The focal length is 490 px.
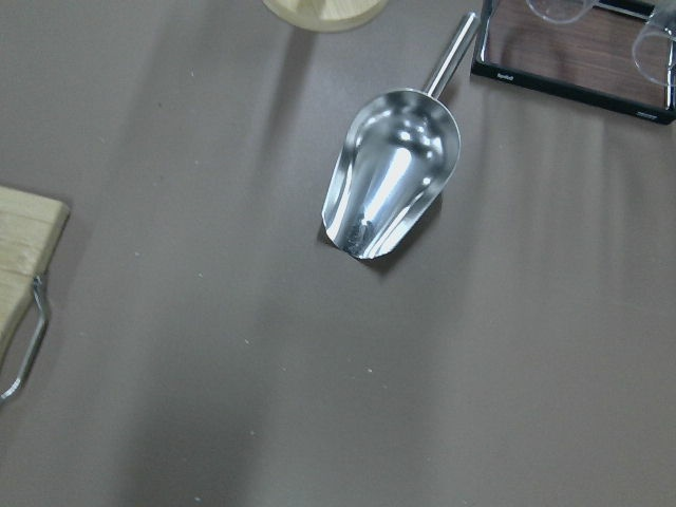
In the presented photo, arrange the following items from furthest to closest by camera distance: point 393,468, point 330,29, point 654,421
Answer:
point 330,29 → point 654,421 → point 393,468

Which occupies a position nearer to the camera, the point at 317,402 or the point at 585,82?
the point at 317,402

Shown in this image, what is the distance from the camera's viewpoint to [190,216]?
0.42m

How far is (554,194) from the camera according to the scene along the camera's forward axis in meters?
0.45

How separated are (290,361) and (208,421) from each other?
77 mm

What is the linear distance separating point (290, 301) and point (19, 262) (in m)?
0.21

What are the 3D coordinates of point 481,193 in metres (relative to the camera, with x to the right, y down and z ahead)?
(0.130, -0.053, 0.448)

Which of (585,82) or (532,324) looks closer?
(532,324)

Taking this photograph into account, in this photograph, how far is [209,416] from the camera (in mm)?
377

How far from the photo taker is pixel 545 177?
45.7 cm

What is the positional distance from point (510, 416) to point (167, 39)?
1.509ft

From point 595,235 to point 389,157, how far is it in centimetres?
20.3

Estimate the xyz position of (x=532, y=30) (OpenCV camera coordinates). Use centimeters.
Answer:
(19.8, -22.8, 50.0)

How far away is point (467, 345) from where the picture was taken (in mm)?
408

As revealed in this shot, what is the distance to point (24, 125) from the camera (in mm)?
433

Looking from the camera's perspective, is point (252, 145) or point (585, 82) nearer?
point (252, 145)

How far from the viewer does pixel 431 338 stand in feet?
1.34

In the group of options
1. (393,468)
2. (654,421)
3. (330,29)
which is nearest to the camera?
(393,468)

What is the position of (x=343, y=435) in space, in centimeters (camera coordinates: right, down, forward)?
(0.3, 14.3, 38.0)

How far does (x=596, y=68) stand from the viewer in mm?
493

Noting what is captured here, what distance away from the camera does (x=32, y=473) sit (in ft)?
1.17

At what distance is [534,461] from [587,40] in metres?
0.41

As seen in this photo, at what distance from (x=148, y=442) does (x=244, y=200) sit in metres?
0.21
